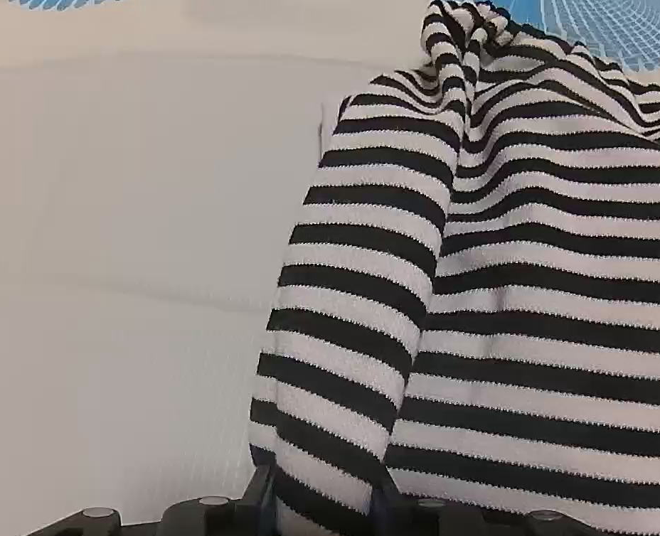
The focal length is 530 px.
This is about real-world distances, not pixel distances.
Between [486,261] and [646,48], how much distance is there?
0.22m

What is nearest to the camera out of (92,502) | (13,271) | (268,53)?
(92,502)

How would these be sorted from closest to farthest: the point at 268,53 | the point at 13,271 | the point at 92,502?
the point at 92,502 → the point at 13,271 → the point at 268,53

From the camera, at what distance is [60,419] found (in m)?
0.16

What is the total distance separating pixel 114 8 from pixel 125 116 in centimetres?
9.2

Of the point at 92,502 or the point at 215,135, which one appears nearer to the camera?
the point at 92,502

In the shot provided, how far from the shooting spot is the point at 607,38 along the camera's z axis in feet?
0.86

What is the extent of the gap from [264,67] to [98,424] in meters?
0.17

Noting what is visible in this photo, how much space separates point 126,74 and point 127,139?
1.80 inches

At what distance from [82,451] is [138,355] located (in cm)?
3.9

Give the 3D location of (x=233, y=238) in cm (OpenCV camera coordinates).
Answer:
(-3.5, -1.1, 19.2)

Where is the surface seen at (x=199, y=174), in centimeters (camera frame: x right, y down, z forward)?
(-5.1, -3.8, 20.5)

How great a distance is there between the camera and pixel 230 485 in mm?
154

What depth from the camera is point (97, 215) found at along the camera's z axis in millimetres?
197

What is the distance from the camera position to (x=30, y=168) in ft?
0.69

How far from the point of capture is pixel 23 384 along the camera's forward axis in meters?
0.17

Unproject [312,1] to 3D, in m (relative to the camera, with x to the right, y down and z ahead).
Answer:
(-0.009, -0.142, 0.254)

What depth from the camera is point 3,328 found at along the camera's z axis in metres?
0.18

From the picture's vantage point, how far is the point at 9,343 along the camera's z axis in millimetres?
173

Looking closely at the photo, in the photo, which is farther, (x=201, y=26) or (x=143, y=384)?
(x=201, y=26)

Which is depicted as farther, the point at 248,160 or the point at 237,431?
the point at 248,160

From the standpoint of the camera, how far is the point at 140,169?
0.678ft
